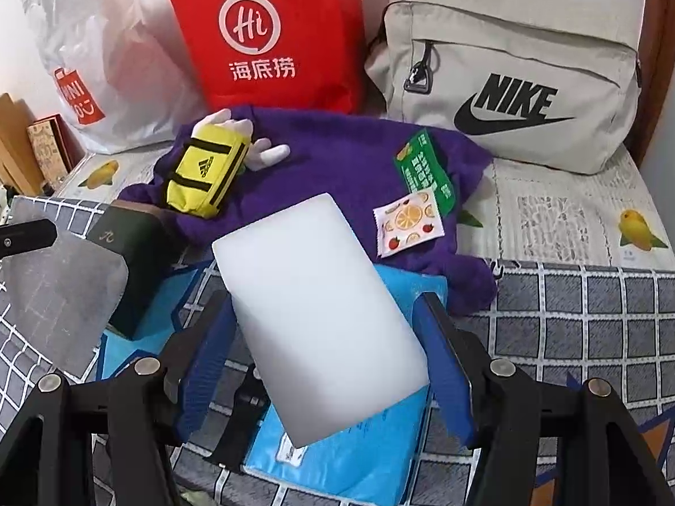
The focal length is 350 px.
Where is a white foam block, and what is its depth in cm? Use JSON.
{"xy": [335, 351], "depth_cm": 10.1}
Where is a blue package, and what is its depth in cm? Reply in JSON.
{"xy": [160, 320], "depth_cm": 29.2}
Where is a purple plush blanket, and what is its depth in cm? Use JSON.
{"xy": [341, 155], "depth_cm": 41.6}
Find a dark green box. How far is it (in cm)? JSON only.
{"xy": [141, 232], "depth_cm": 29.4}
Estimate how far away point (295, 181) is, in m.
0.393
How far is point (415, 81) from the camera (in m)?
0.379
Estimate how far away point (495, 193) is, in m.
0.344
